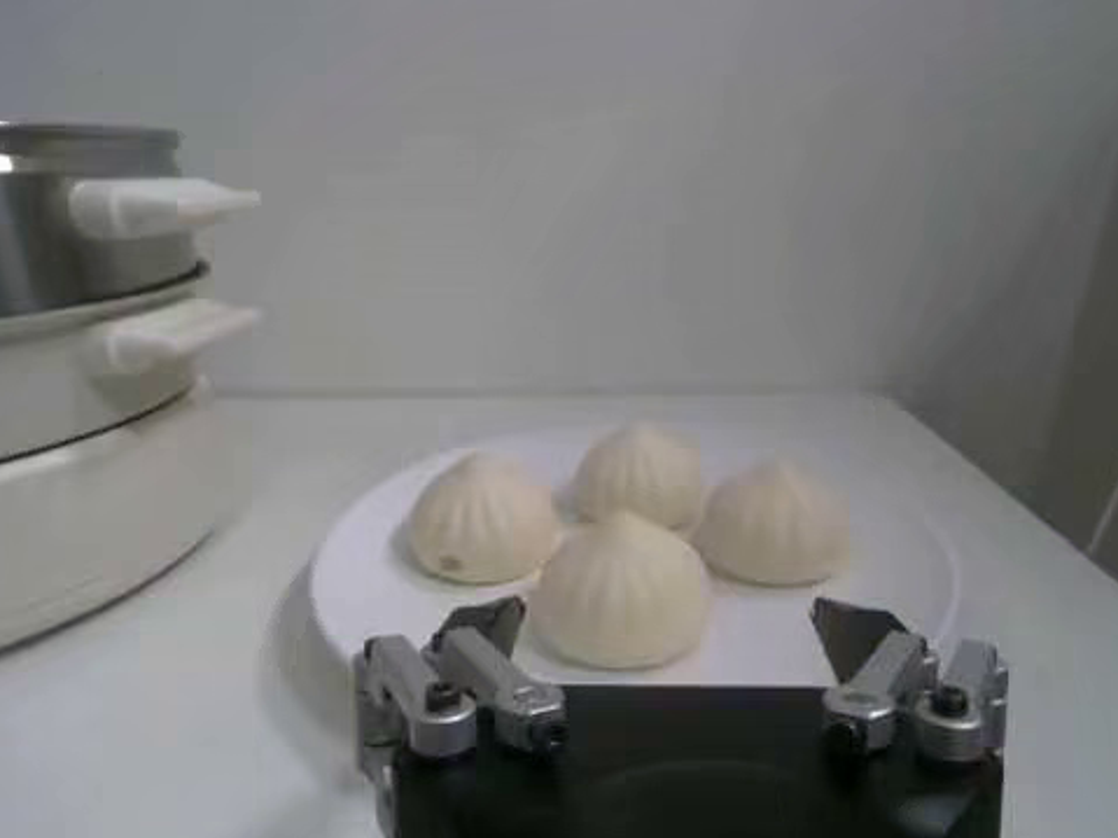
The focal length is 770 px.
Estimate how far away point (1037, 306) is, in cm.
67.1
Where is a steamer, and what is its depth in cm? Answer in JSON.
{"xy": [29, 374], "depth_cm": 30.4}
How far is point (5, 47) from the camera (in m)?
0.564
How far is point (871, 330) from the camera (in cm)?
67.2
